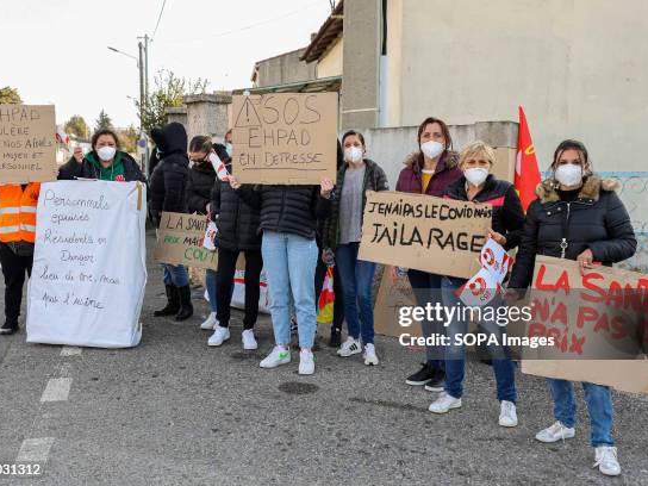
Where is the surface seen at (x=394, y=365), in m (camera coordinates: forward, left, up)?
(5.18, -0.57, -0.97)

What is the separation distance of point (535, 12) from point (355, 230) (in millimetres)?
6282

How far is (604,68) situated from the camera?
9.36 metres

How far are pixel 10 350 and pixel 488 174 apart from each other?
13.3 ft

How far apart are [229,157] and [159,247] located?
116cm

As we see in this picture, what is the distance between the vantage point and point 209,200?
6.07m

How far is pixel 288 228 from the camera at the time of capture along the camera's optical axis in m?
4.82

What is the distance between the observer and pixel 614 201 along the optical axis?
347cm

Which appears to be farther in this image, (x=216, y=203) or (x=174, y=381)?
(x=216, y=203)

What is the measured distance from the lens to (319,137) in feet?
15.3

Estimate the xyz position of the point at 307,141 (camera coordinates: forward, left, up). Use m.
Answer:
(4.68, 0.12, 0.74)

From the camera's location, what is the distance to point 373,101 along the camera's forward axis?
10.9 meters

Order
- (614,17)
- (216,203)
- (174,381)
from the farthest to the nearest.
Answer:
(614,17)
(216,203)
(174,381)

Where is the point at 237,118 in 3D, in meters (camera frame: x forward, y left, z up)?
(4.82, 0.64, 0.93)

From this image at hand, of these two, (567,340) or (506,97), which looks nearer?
(567,340)

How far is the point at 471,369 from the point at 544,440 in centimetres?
140

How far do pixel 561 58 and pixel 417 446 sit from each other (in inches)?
299

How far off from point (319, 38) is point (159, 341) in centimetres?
1368

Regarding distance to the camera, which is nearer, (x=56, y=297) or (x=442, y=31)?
(x=56, y=297)

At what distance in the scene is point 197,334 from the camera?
19.7 ft

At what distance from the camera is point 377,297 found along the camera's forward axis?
6145mm

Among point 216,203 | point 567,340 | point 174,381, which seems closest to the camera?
point 567,340

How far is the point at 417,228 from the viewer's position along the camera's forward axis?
434 cm
